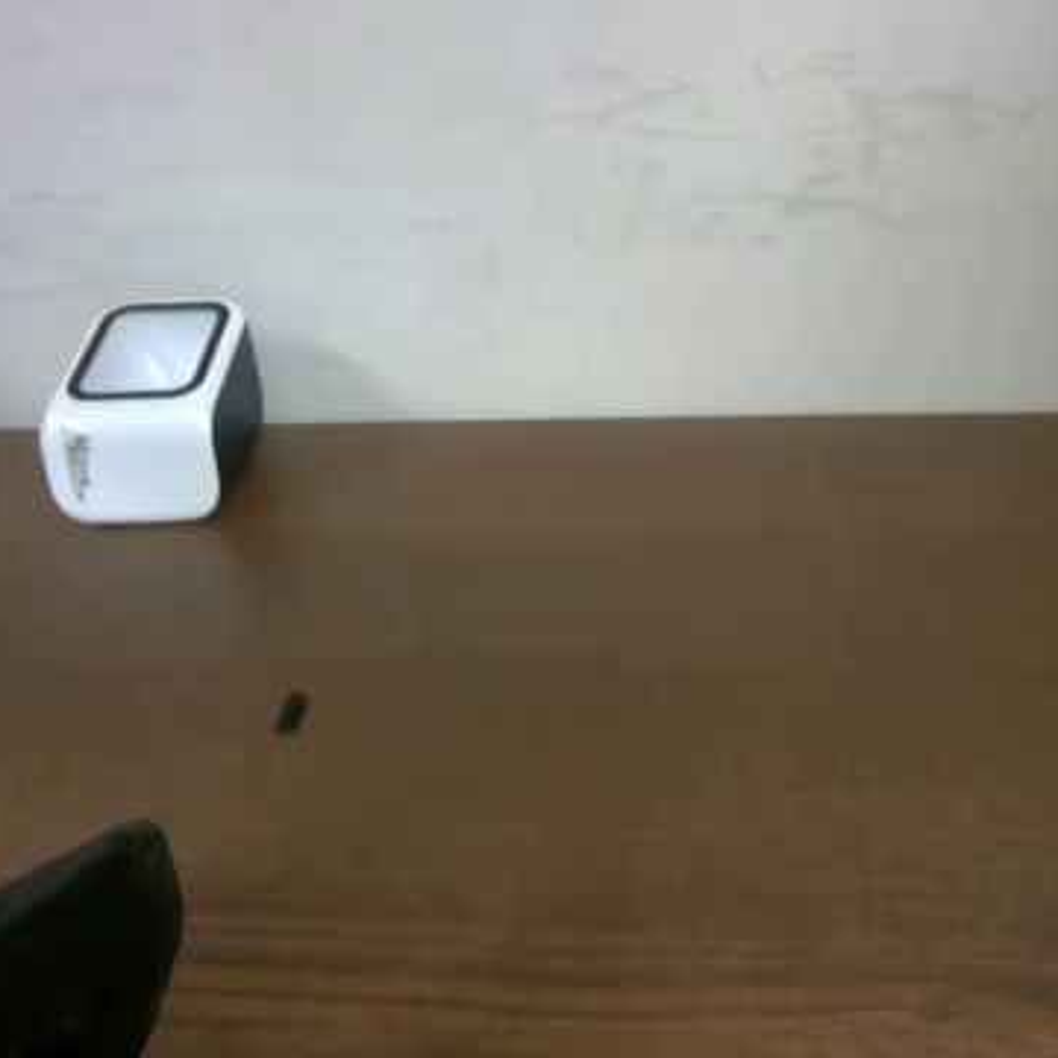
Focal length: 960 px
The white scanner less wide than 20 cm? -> yes
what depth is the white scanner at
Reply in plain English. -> Seen from the camera, the white scanner lies at a depth of 49.3 cm.
